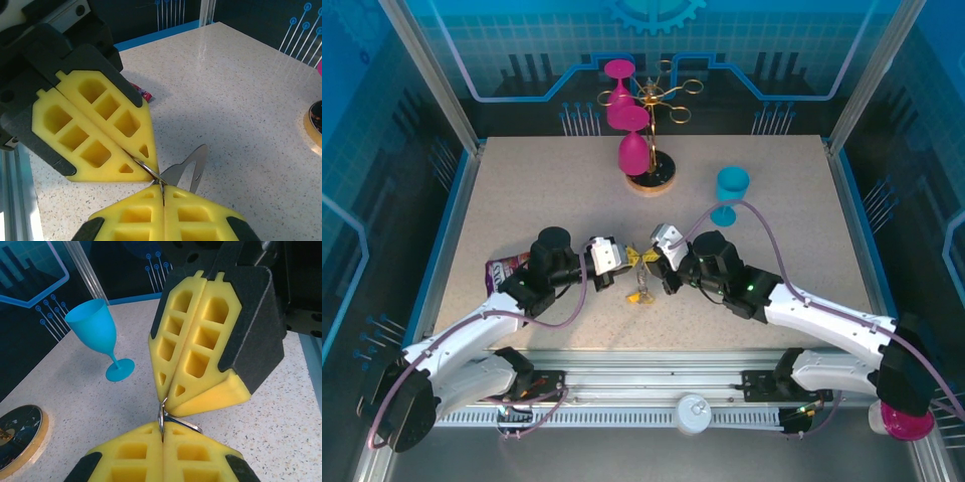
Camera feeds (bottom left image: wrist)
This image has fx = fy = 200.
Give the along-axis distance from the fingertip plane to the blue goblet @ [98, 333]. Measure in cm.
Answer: about 27.7 cm
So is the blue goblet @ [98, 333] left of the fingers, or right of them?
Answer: left
